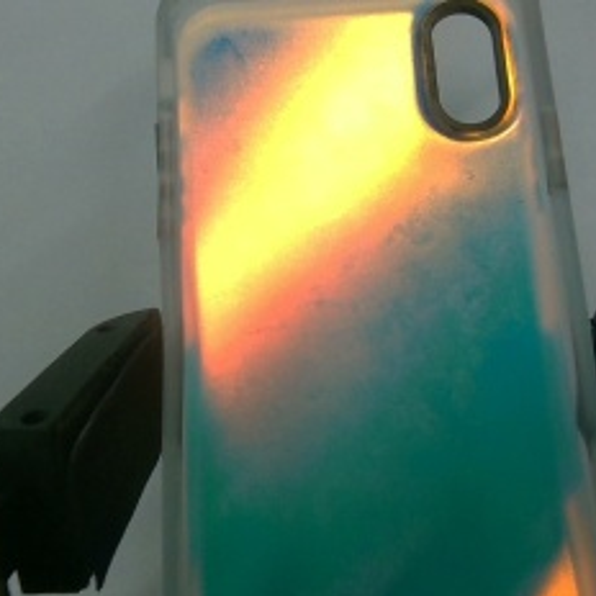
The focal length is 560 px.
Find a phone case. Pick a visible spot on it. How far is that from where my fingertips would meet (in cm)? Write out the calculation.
Where the fingertips would meet: at (369, 345), depth ~ 11.4 cm
Phone case: at (373, 335), depth ~ 8.6 cm
Ahead = object depth - fingertip depth = 8.6 - 11.4 = -2.8 cm
Right of the fingertips ~ -0.2 cm
Down from the fingertips ~ -0.3 cm
Distance = sqrt(ahead**2 + right**2 + down**2) = sqrt((-2.8)**2 + (-0.2)**2 + (-0.3)**2) = 2.8 cm
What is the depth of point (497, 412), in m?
0.08
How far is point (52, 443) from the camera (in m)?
0.06
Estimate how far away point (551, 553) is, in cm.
7.8
